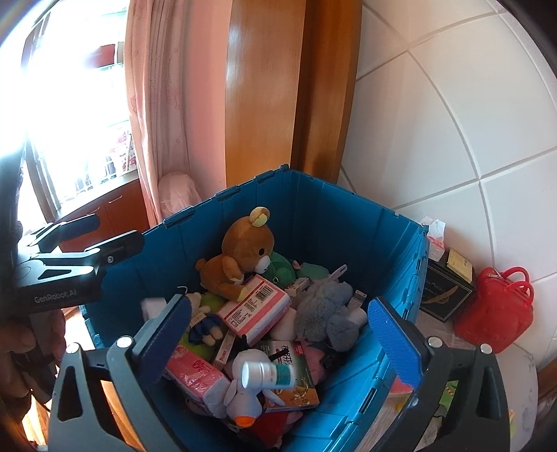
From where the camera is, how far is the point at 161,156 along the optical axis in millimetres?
1081

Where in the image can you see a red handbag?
[494, 309]

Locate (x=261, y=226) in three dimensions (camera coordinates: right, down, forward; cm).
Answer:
(-3.3, -1.7, 41.5)

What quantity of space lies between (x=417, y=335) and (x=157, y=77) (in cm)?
131.5

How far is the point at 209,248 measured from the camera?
1.392ft

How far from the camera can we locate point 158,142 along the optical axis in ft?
3.34

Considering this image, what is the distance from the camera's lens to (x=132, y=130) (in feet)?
2.64

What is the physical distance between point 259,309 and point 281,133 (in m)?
0.48

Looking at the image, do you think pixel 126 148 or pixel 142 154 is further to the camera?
pixel 126 148

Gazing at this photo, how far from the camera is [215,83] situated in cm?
83.2

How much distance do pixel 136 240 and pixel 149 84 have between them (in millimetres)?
1060

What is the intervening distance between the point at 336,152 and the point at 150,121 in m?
0.88

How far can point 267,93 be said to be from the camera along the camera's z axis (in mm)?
530

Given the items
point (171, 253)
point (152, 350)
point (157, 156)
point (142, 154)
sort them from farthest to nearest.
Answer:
point (157, 156)
point (142, 154)
point (171, 253)
point (152, 350)

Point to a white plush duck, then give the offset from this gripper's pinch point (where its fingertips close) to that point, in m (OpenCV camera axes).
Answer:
[240, 399], offset (-0.053, 0.189, 0.096)

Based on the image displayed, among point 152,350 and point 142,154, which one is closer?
point 152,350

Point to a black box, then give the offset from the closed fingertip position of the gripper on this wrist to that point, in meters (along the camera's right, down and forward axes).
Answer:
(444,290), offset (0.492, 0.128, 0.348)

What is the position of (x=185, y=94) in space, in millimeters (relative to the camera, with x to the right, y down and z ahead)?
(-568, -859, 998)

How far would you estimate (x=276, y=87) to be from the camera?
50.5 centimetres

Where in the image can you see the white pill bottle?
(268, 374)

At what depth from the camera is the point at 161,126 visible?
3.215 ft
